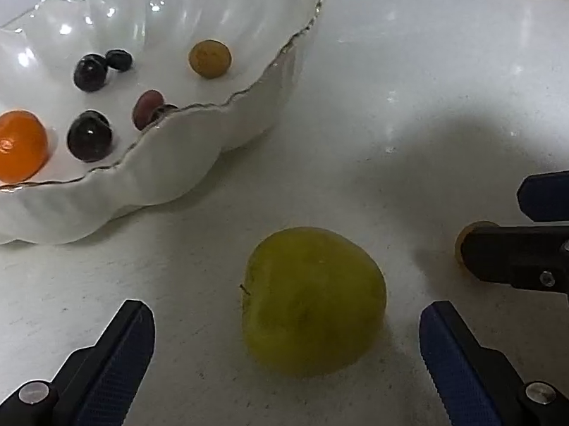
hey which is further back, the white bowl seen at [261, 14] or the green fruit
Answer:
white bowl
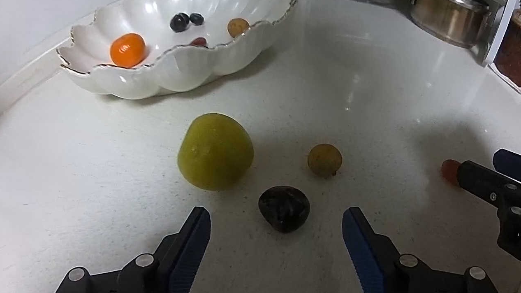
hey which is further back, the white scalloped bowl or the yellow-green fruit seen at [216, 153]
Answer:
white scalloped bowl
